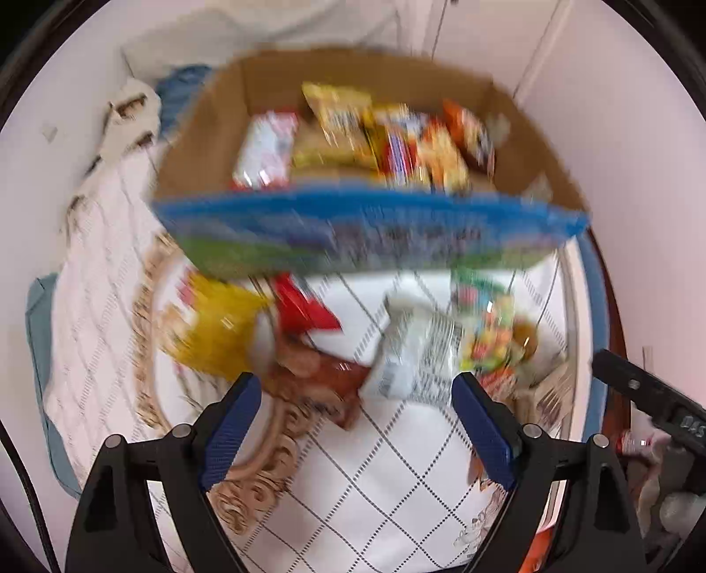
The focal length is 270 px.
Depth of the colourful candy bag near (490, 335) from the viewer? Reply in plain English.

Somewhere near 23.5 cm.

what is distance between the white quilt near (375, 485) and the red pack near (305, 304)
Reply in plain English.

Around 17.8 cm, point to point.

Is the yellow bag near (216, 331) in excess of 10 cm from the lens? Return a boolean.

true

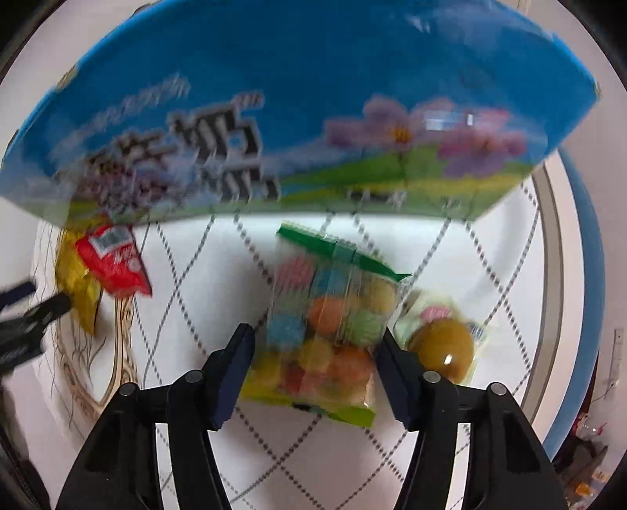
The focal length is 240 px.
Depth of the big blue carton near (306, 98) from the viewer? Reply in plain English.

Somewhere near 6.0 cm.

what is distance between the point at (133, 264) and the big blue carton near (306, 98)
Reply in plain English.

Around 15.9 cm, point to point.

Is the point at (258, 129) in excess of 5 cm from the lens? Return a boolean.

true

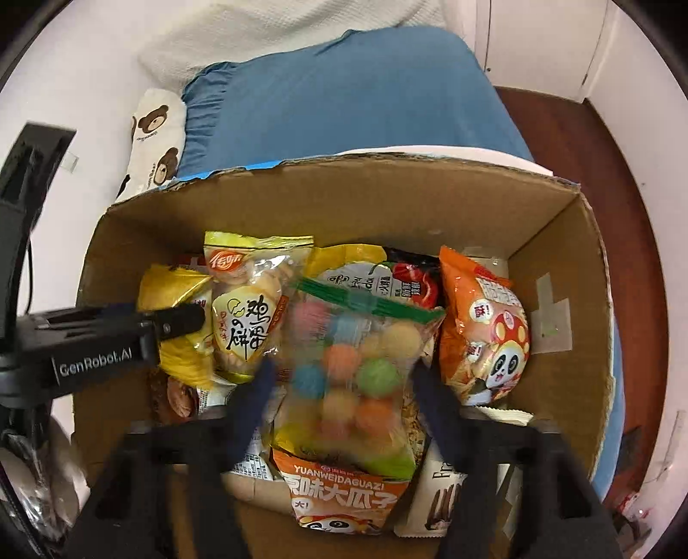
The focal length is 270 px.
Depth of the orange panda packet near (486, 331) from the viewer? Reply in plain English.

Somewhere near 13.0 cm.

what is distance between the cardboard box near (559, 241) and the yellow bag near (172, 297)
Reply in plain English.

Around 25.8 cm, point to point.

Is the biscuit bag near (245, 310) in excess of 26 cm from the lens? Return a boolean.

false

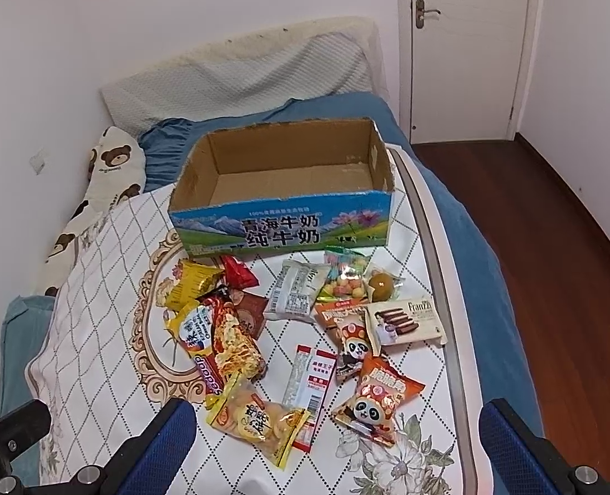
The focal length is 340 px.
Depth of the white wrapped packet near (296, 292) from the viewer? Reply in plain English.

Somewhere near 51.9 cm.

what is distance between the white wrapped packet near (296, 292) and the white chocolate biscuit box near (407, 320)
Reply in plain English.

Around 17.1 cm, point to point.

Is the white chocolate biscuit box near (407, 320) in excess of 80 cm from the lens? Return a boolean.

false

